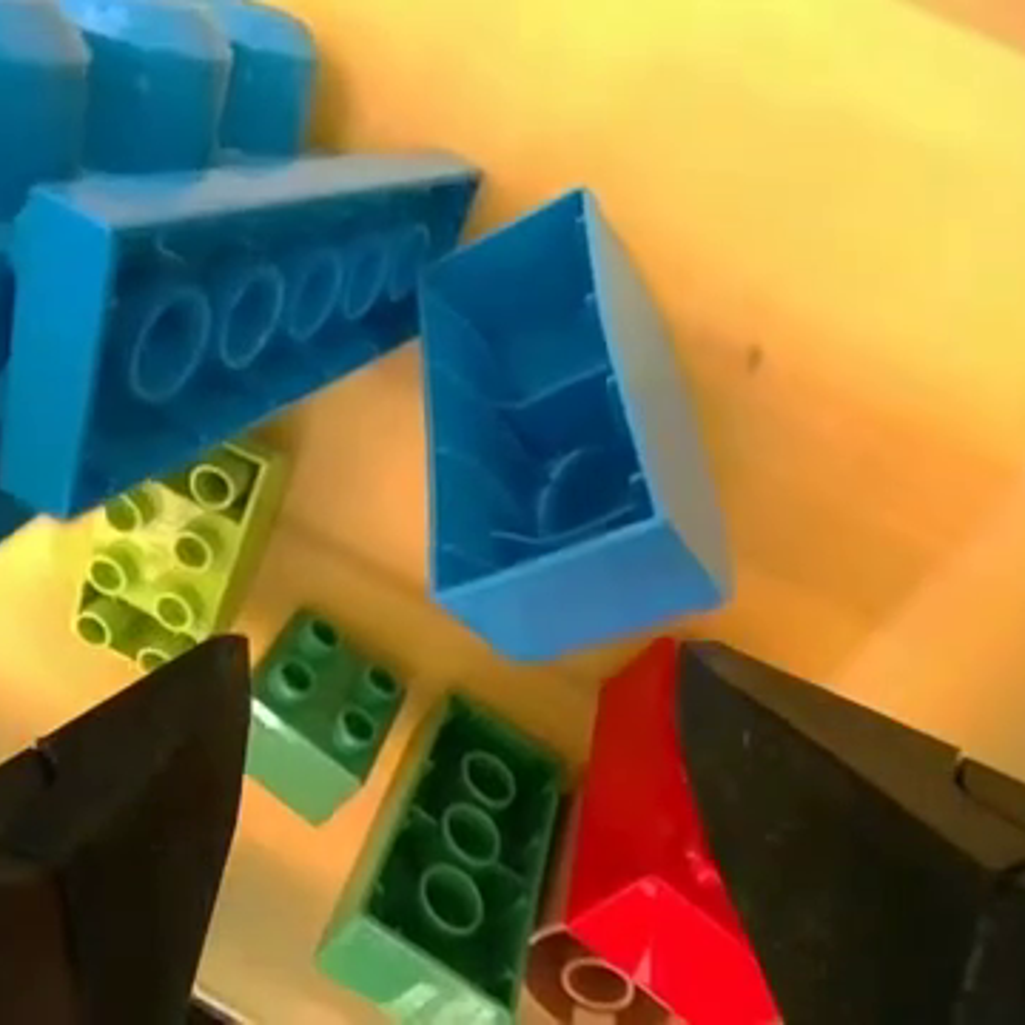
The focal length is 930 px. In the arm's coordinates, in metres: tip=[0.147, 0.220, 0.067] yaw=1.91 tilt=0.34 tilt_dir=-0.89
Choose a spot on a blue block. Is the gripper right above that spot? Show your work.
Blue block: pixel (590, 425)
Going straight down, the gripper lands at: (493, 617)
Error right in the image ~ 0.006 m
Error up in the image ~ 0.015 m
Image right, in the arm's axes = (cos(yaw), sin(yaw)) = (cos(1.91), sin(1.91)) = (-0.333, 0.943)
Image up, in the arm's axes = (-sin(yaw), cos(yaw)) = (-0.943, -0.333)
Move = error right * image right + error up * image up = 0.006 * (-0.333, 0.943) + 0.015 * (-0.943, -0.333) = (-0.016, 0.001) m
New position = tip + move = (0.147, 0.220) + (-0.016, 0.001) = (0.131, 0.221) m
Distance to move = sqrt((-0.016)**2 + 0.001**2) = 0.016 m
Lined up (within 0.02 m)? 0.016 < 0.02, so yes
